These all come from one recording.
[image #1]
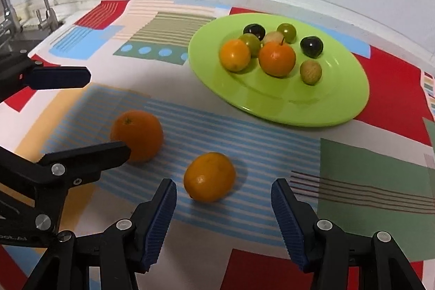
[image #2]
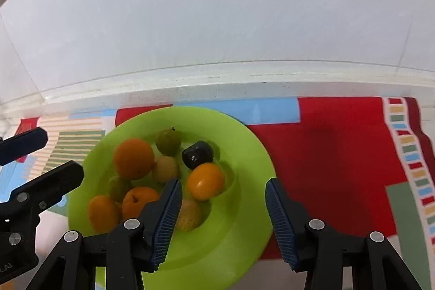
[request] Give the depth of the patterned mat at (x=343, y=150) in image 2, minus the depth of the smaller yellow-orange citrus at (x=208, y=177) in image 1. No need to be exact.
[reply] 8cm.
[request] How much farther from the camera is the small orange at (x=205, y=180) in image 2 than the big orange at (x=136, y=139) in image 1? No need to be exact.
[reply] 4cm.
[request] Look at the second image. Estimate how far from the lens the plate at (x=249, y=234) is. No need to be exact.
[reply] 15cm.
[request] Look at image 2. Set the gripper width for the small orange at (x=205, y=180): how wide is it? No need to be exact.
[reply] 4cm.
